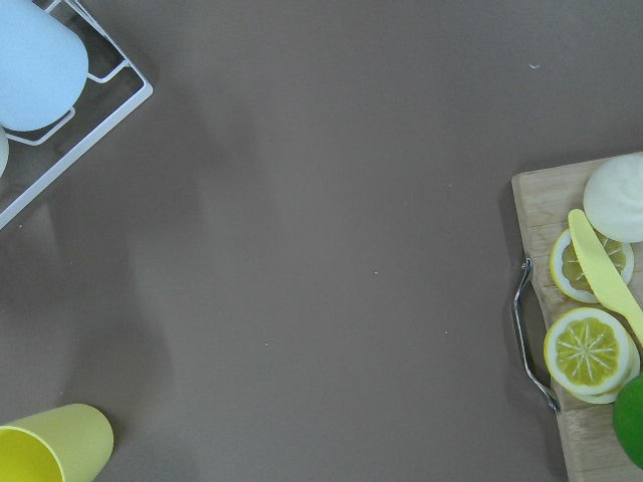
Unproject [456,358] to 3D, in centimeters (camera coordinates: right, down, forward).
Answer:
(10.1, 8.7, 35.1)

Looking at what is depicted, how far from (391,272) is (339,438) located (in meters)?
0.131

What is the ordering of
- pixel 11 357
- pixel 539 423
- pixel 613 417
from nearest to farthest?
pixel 613 417 → pixel 539 423 → pixel 11 357

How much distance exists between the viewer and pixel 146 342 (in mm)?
363

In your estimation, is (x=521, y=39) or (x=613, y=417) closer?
(x=613, y=417)

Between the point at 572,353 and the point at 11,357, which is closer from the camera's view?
the point at 572,353

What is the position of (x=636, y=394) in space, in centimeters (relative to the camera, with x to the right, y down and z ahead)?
(20.2, 9.7, 29.8)

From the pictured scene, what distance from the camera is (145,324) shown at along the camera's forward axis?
1.194ft

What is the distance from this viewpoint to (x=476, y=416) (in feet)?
1.142

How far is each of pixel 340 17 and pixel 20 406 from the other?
0.396m

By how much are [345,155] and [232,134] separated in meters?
0.090

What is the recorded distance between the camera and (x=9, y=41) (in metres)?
0.250

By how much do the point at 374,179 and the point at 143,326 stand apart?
8.39 inches

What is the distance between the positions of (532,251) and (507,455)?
15.2 cm

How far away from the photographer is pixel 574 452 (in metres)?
0.329

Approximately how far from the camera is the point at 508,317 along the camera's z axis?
1.150 feet

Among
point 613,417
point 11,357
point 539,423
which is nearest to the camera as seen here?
point 613,417

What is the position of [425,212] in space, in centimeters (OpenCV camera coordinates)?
(7.9, -2.4, 35.8)

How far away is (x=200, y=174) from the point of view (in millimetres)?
367

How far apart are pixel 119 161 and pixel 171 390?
0.185 metres

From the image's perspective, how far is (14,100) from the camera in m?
0.269

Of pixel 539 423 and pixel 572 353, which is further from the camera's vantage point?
pixel 539 423

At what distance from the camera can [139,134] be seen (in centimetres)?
37.1
